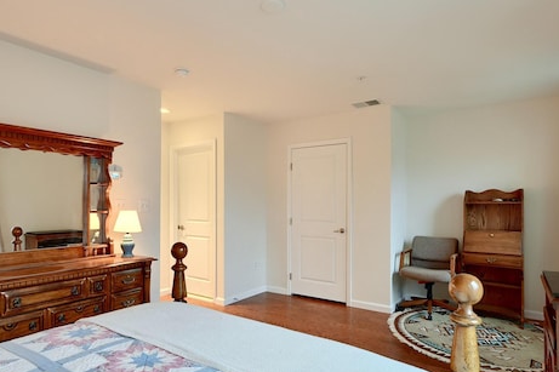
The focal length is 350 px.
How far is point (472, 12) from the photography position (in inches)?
87.4

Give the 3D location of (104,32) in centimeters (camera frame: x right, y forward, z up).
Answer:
(-117, 232, 102)

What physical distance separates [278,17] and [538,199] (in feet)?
11.8

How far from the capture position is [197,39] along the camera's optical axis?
2.45m

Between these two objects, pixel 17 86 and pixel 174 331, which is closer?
pixel 174 331

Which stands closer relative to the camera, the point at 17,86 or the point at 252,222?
the point at 17,86

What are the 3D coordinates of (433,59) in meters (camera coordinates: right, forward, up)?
(1.21, 2.90, 0.99)

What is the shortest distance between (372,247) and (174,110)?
2930mm

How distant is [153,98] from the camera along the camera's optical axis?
3.45 metres

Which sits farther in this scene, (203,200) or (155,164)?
(203,200)

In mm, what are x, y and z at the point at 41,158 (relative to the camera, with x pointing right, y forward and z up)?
(-1831, 2619, 211)

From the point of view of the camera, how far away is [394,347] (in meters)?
3.13

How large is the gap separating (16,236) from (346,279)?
3500 millimetres

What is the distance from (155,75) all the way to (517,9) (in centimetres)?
266

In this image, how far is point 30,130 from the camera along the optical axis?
2483 millimetres

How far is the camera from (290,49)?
2.64m

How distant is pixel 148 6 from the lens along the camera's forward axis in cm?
205

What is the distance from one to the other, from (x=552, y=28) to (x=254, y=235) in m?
3.67

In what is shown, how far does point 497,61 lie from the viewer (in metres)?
2.96

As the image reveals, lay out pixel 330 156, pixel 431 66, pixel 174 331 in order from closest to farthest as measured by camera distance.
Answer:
pixel 174 331
pixel 431 66
pixel 330 156

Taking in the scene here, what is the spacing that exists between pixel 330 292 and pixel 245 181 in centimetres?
184

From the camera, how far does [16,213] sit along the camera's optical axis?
2425 mm

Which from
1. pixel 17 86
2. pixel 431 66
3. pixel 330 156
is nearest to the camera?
pixel 17 86
